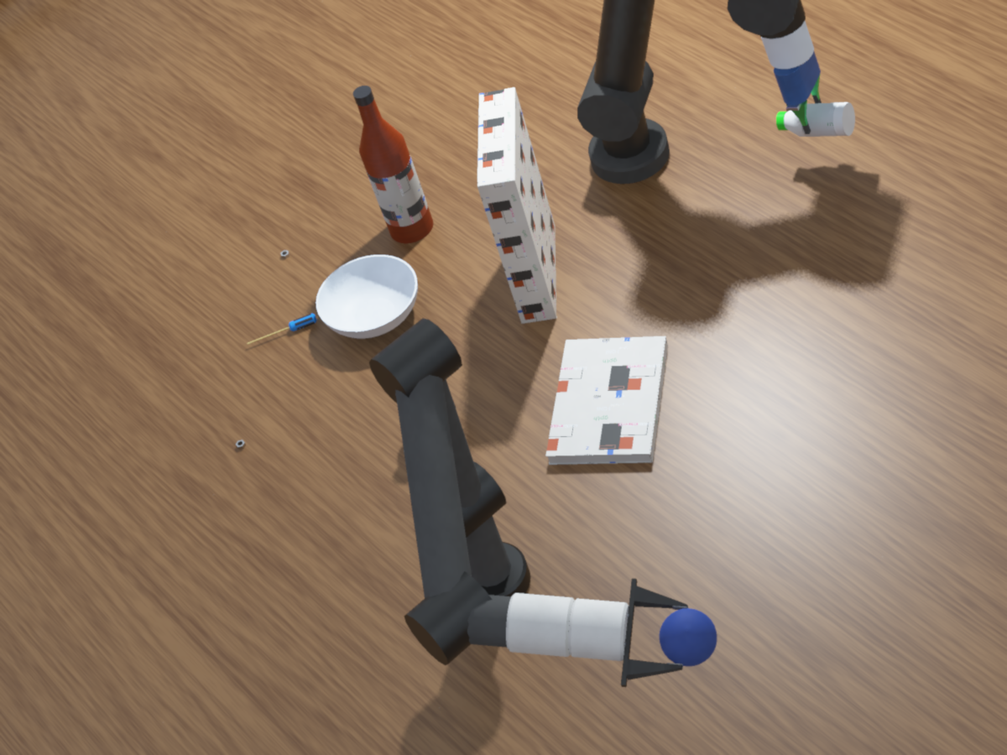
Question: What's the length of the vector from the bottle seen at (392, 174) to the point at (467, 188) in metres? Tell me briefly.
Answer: approx 0.21 m

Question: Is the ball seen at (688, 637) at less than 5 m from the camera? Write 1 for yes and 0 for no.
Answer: 1

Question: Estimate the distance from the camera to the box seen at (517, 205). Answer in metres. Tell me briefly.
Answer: Around 2.87 m.

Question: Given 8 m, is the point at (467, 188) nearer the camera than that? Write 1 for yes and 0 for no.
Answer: 1

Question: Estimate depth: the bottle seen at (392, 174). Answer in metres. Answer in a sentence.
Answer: I'd estimate 3.13 m.

